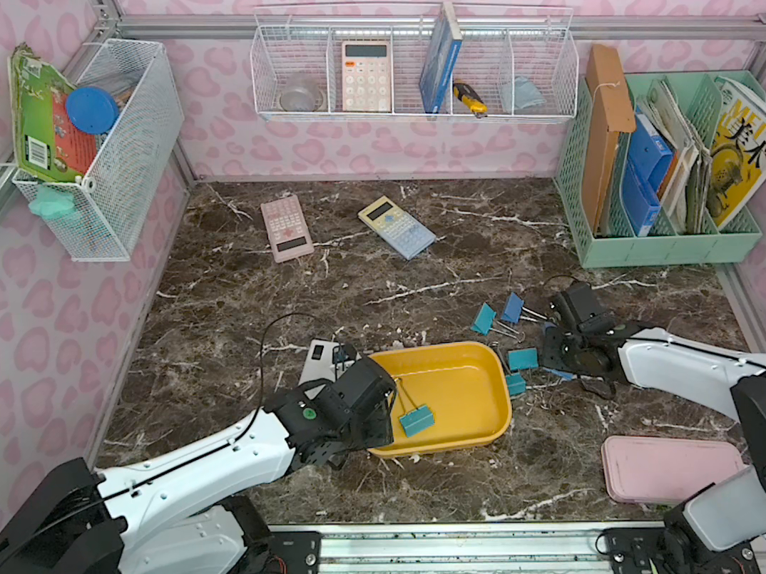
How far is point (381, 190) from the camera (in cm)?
120.5
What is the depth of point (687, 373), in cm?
56.5
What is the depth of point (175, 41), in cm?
101.5
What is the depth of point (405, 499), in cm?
80.3
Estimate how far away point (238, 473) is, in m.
0.520
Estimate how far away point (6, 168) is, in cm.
69.9
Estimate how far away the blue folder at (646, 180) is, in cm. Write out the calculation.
Endpoints: (636, 234), (655, 125)
Actual size ≈ 20.6 cm
Size in pixels = √((655 − 636)² + (234 − 125)²) = 111 px
Focal length ≈ 530 px
Distance from the camera = focal length × actual size / size in pixels = 530 × 20.6 / 111 = 98.4 cm
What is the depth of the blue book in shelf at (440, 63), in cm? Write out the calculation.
Endpoints: (426, 114), (455, 12)
Actual size ≈ 18.9 cm
Size in pixels = √((455 − 426)² + (114 − 12)²) = 106 px
Distance from the camera = focal length × actual size / size in pixels = 530 × 18.9 / 106 = 94.5 cm
